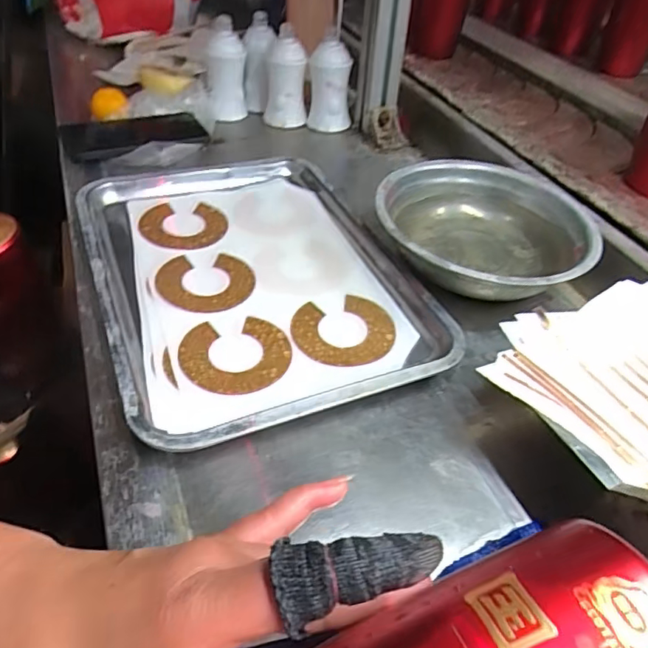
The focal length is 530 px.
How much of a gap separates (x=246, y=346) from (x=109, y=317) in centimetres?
10.6

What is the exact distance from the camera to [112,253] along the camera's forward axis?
19.09 inches

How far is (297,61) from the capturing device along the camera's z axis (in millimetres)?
675

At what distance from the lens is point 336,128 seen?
752mm

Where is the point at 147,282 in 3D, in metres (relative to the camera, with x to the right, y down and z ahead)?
(-0.153, -0.036, 0.461)

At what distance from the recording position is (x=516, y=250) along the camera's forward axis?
1.724 ft

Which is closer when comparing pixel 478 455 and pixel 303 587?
pixel 303 587

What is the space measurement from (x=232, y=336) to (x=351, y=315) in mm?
102

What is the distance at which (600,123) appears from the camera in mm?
732

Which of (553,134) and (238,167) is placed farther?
(553,134)

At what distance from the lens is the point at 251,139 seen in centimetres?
74.6

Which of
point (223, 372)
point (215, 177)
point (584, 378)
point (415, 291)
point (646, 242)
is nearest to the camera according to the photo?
point (584, 378)

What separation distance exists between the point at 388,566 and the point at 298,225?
0.410 meters

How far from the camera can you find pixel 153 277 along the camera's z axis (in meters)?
0.465

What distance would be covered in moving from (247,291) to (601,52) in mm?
893

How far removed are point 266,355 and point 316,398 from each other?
0.067 meters

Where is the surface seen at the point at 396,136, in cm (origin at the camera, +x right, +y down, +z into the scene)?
(9.8, -25.2, 71.2)

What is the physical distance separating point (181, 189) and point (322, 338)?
0.258m

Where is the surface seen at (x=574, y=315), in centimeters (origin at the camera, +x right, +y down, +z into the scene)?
(18.1, -0.6, 38.4)

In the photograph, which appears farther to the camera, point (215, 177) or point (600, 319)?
point (215, 177)

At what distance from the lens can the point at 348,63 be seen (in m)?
0.678

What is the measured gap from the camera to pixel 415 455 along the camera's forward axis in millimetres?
360

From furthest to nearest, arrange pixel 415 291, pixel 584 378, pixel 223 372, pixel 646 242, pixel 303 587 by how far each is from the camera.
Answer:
pixel 646 242
pixel 415 291
pixel 223 372
pixel 584 378
pixel 303 587
